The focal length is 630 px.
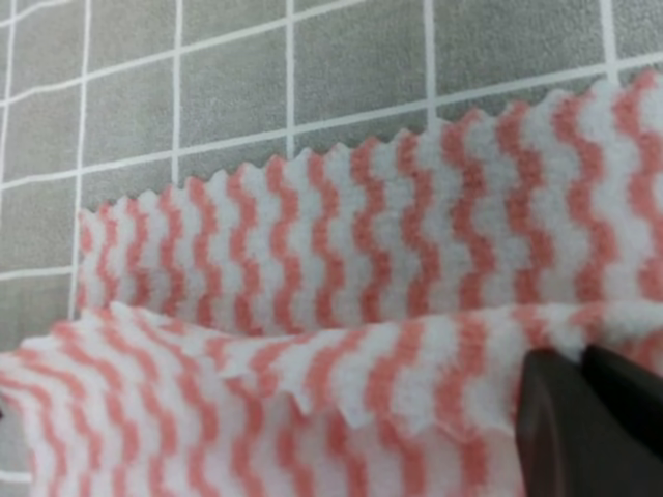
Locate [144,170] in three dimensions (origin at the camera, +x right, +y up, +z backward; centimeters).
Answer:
(-6.4, 3.5, -23.1)

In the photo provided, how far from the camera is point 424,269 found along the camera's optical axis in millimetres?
177

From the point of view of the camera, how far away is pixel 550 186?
0.540ft

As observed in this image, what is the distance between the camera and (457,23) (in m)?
0.183

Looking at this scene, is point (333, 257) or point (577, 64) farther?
point (333, 257)

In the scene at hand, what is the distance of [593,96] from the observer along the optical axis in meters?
0.163

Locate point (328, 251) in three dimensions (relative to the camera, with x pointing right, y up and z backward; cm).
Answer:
(0.2, 0.5, -19.1)

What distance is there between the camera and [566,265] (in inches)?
6.31

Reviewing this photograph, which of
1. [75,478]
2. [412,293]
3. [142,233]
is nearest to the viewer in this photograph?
[412,293]

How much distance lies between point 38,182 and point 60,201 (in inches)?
0.62

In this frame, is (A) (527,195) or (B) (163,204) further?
(B) (163,204)

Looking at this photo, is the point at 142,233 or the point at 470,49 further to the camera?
the point at 142,233

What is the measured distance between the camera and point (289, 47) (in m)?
0.209

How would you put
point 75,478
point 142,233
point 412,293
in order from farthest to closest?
point 142,233
point 75,478
point 412,293

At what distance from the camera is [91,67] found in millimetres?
251

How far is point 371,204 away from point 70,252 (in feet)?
0.408

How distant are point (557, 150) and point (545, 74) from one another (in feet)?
0.072

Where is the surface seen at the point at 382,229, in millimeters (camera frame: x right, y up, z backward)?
(18, 11, -184)

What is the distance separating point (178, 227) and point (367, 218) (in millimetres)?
70

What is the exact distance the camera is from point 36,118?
262mm

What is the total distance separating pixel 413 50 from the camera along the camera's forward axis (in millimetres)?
188

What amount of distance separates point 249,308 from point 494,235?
7.9 cm

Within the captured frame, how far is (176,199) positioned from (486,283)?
0.111 m
